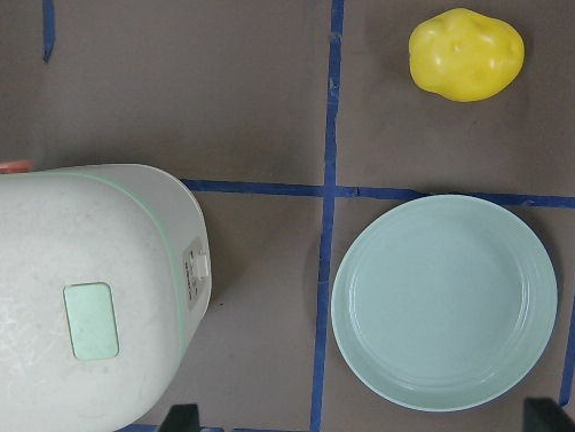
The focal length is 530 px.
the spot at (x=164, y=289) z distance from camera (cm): 32.1
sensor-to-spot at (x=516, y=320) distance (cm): 47.7
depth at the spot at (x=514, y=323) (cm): 47.7
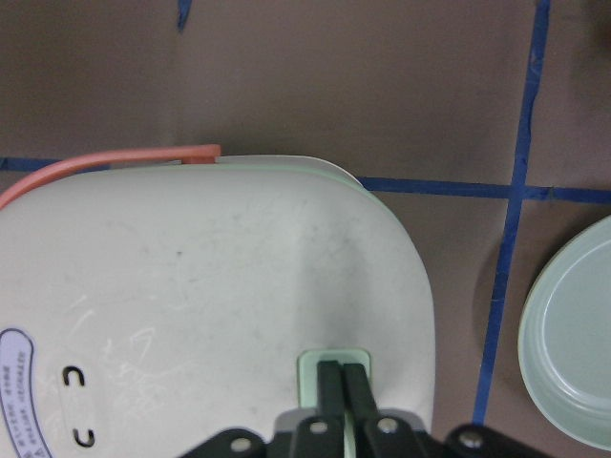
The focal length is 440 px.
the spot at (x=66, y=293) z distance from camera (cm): 15.6
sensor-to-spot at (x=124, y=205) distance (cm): 15.4
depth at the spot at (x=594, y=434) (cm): 34.7
